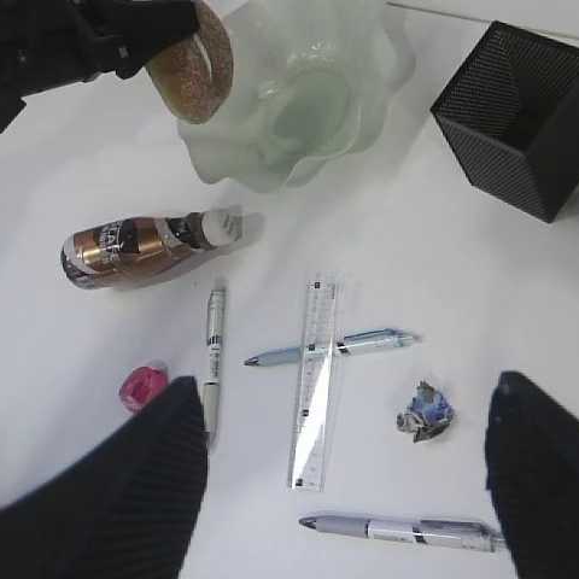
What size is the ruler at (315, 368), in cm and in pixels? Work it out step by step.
True size: about 16.4 cm
Edges: (304, 488), (324, 278)
Size in pixels = sqrt((324 - 304)^2 + (488 - 278)^2) = 211 px
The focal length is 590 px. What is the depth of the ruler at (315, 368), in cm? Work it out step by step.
Distance = focal length * true size / size in pixels = 590 * 16.4 / 211 = 45.9 cm
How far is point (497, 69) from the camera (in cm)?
40.6
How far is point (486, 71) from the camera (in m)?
0.40
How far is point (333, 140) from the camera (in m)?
0.54
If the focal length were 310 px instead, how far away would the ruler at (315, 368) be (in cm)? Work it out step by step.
Distance = focal length * true size / size in pixels = 310 * 16.4 / 211 = 24.1 cm
